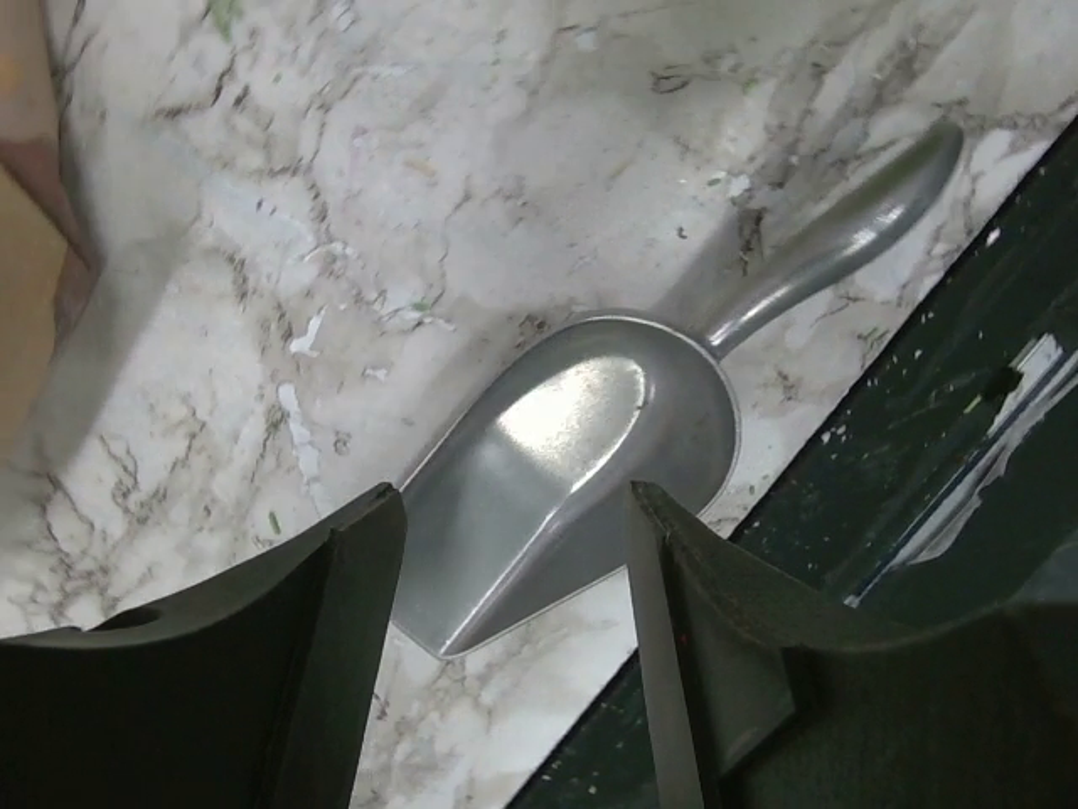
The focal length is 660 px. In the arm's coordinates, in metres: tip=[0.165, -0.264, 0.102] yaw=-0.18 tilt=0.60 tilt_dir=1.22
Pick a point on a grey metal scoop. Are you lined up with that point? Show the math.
Grey metal scoop: at (619, 400)
Spot straight below the gripper: (496, 407)
Gap right in the picture ≈ 0.044 m
Gap up in the picture ≈ -0.004 m
Picture right, in the arm's axes = (cos(yaw), sin(yaw)) = (cos(-0.18), sin(-0.18)) = (0.984, -0.179)
Picture up, in the arm's axes = (-sin(yaw), cos(yaw)) = (0.179, 0.984)
Move = gap right × picture right + gap up × picture up = 0.044 × (0.984, -0.179) + (-0.004) × (0.179, 0.984) = (0.043, -0.012) m
Goal = tip + move = (0.165, -0.264) + (0.043, -0.012) = (0.208, -0.276) m
Length of the move = √(0.043² + (-0.012)²) = 0.045 m
Lined up (within 0.02 m)? 0.045 ≥ 0.02, so no
